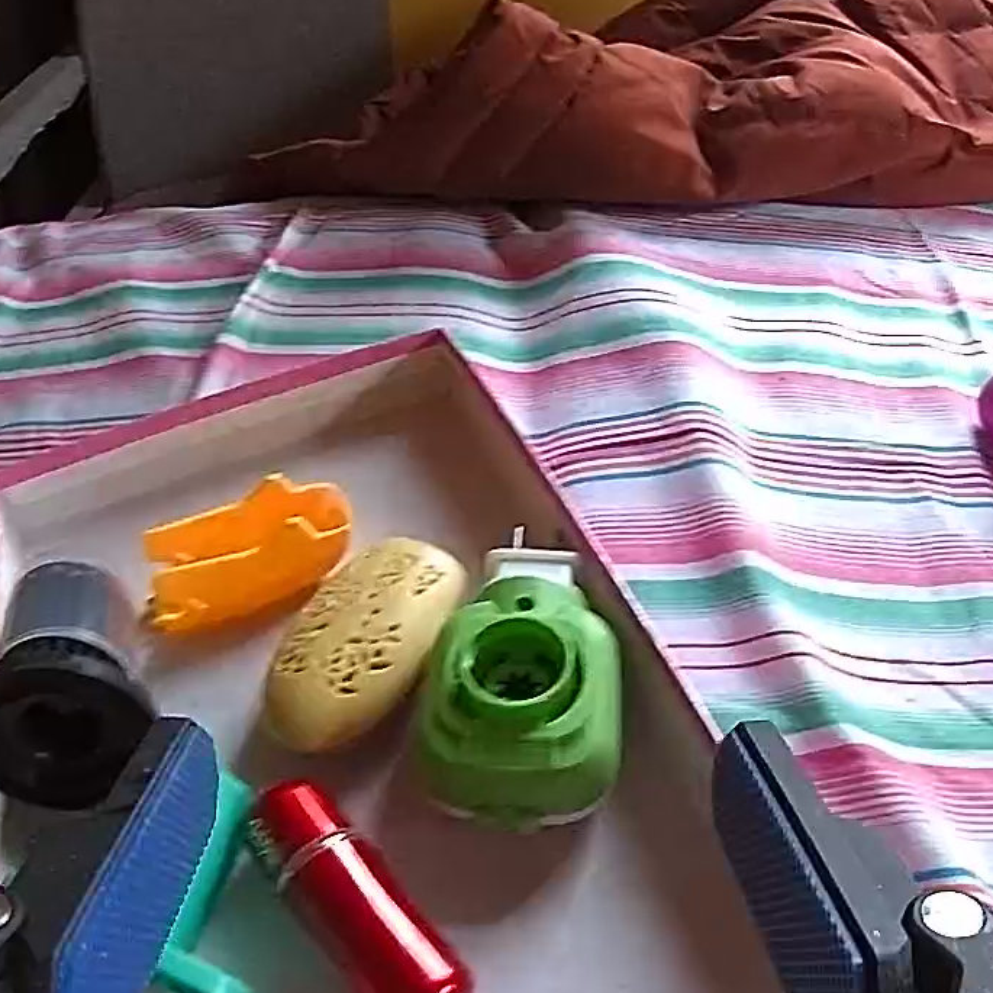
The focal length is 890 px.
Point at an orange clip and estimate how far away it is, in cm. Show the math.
Location: (252, 548)
Endpoints: (148, 601), (351, 508)
Span in pixels = √((351 − 148)² + (601 − 508)²) = 223 px
Actual span ≈ 7.2 cm
Depth = focal length × actual span ÷ span in pixels = 890 × 7.2 ÷ 223 = 28.7 cm
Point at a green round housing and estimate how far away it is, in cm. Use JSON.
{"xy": [521, 700], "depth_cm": 20.5}
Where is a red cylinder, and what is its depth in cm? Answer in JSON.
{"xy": [361, 906], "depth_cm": 19.1}
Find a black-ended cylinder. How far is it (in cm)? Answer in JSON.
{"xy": [57, 708], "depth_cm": 21.9}
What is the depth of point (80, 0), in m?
0.879
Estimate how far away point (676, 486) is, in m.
0.305
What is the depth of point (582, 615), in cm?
23.2
